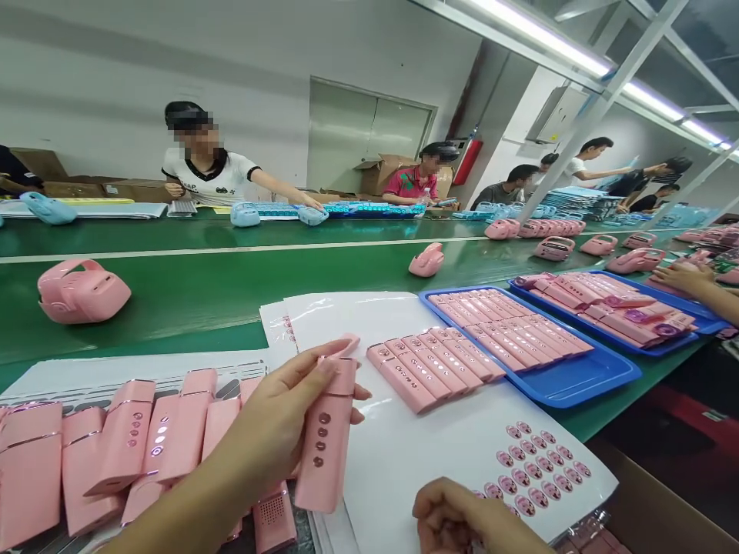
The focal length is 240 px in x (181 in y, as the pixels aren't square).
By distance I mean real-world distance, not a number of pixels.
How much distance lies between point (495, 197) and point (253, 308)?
289.2cm

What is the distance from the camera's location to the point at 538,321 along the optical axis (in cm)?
55.1

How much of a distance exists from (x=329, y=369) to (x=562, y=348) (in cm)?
49.7

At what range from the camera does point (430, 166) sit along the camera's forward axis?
1725 mm

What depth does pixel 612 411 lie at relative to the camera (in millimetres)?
396

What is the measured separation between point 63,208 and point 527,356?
1400 mm

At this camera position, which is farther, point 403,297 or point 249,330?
point 403,297

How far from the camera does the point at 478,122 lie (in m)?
3.131

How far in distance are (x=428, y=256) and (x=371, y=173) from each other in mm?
3185

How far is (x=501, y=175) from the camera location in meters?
3.372

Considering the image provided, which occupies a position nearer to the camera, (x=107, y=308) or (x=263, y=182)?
(x=107, y=308)

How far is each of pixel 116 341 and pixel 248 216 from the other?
28.54 inches

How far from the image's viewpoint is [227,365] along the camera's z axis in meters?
0.320

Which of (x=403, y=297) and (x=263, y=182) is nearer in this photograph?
(x=403, y=297)

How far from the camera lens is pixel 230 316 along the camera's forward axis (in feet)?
1.393

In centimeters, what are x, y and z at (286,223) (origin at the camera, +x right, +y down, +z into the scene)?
(-40.3, -33.9, 113.3)

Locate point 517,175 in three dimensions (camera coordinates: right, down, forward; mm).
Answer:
(1254, -1146, 2201)

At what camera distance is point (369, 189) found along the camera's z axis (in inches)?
129.79

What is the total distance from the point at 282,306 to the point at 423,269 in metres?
0.411

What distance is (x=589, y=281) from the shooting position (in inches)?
26.88

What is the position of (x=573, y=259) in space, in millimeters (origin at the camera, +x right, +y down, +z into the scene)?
(1113, -122, 1426)
